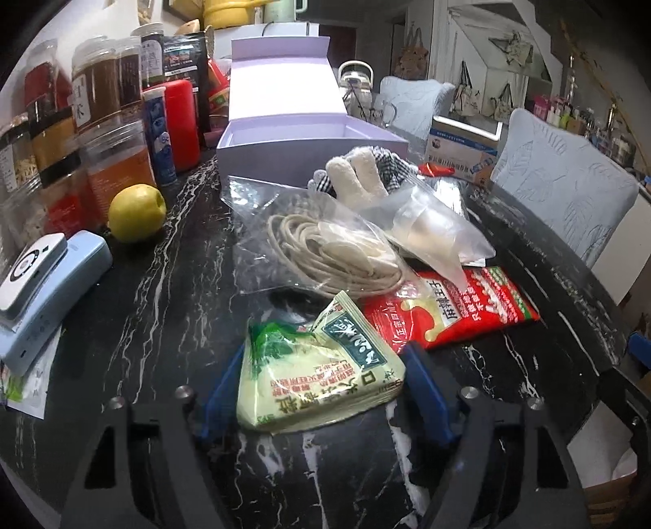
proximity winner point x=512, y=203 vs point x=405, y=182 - Point x=405, y=182
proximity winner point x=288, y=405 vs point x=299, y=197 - Point x=288, y=405
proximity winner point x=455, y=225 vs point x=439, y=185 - Point x=455, y=225
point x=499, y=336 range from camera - 13.2 centimeters
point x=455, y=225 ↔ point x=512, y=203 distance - 27.6 centimeters
